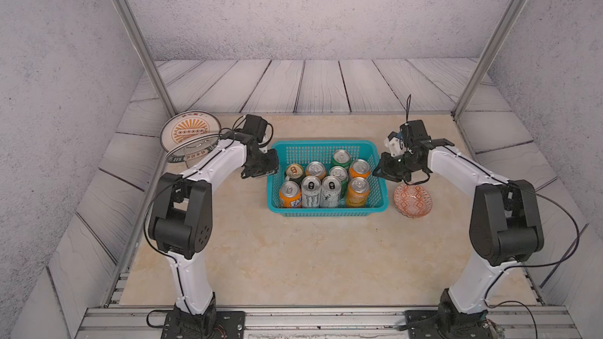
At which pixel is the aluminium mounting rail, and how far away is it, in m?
(263, 329), 0.757 m
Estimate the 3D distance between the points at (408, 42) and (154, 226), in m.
0.933
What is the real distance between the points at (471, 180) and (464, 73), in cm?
71.6
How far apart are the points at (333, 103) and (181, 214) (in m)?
0.823
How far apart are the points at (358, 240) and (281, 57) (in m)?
0.661
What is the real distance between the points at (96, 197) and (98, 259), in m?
0.170
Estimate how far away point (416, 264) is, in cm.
85.2
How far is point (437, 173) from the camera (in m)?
0.657
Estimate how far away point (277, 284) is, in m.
0.815
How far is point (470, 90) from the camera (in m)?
1.153
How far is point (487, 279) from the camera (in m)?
0.552
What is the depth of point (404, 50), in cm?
105.1
